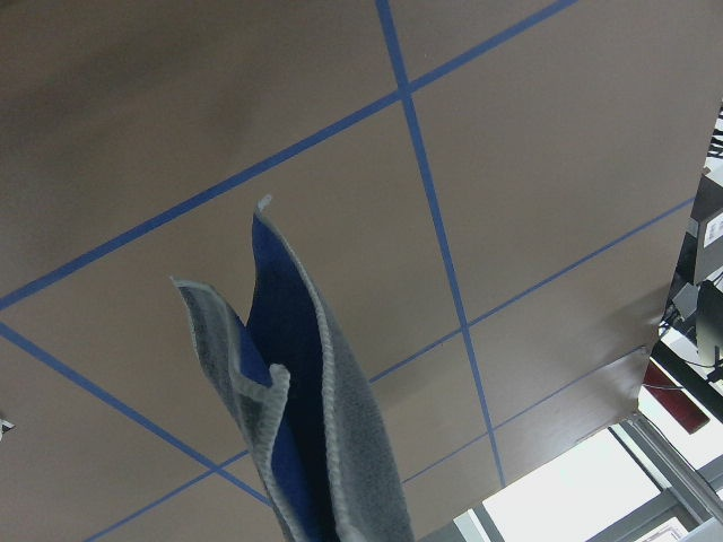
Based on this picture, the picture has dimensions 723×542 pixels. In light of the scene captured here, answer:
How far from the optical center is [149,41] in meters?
0.35

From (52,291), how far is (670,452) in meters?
1.38

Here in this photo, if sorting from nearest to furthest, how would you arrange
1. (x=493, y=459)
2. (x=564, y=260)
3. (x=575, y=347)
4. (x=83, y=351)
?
(x=83, y=351), (x=564, y=260), (x=575, y=347), (x=493, y=459)

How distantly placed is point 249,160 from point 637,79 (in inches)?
16.84

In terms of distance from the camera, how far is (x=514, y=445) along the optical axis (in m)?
1.18

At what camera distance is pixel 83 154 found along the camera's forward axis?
0.38 m

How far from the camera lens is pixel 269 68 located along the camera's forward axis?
39.3 cm

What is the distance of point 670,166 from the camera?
2.299ft

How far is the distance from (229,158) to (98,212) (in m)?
0.11

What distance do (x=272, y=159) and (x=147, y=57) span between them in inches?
4.91

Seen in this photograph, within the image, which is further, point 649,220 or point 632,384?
point 632,384

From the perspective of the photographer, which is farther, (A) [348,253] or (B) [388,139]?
(A) [348,253]

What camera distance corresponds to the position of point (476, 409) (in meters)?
0.96

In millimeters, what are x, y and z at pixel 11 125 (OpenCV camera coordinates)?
(-231, -98, 346)

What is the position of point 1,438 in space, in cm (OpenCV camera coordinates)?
(-36.0, 16.5, 52.2)

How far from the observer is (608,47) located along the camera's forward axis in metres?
0.52

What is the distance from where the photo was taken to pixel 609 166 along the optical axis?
2.113 ft

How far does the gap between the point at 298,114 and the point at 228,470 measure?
530 mm

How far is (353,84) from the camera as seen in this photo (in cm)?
43.0

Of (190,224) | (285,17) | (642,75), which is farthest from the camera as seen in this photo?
(642,75)

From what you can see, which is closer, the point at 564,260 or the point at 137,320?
the point at 137,320

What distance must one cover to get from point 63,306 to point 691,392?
115.6cm

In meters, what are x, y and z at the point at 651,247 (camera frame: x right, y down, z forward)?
(0.457, -0.042, 0.830)
